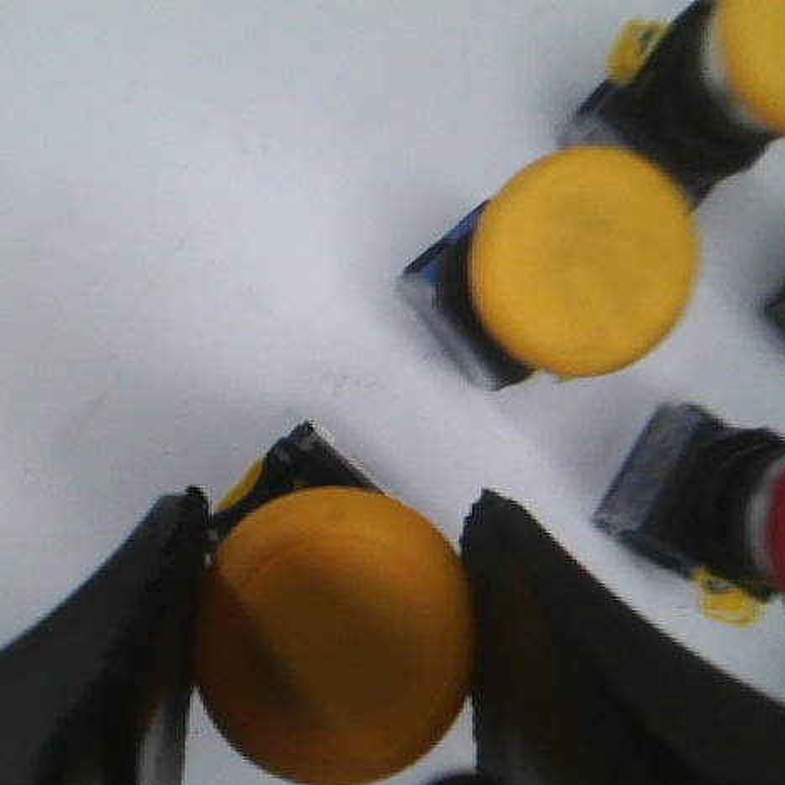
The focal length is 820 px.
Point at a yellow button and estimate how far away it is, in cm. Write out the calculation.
Pixel: (584, 247)
Opposite edges: (500, 344), (668, 176)
Span in the image = √((668 − 500)² + (344 − 176)²) = 238 px
Actual span ≈ 4.0 cm
Depth = focal length × actual span / span in the image = 820 × 4.0 / 238 = 13.8 cm
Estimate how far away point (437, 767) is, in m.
0.214
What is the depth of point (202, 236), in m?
0.208
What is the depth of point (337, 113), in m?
0.210
